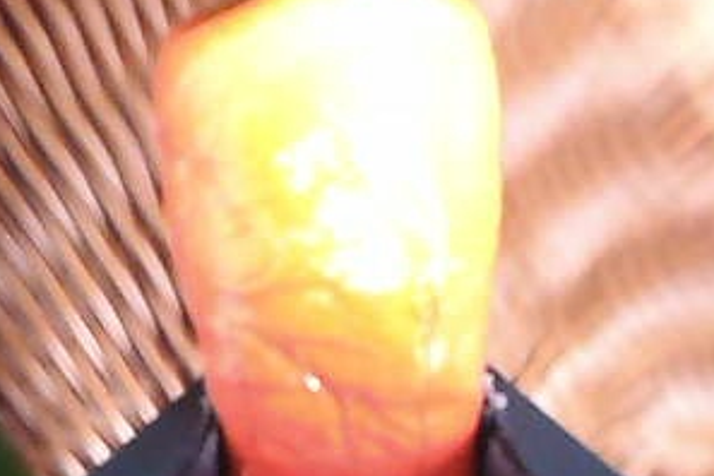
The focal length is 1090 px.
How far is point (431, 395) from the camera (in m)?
0.107
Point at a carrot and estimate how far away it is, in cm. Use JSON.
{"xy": [325, 106], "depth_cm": 10.0}
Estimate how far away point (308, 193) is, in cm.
10.1
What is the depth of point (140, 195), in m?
0.197
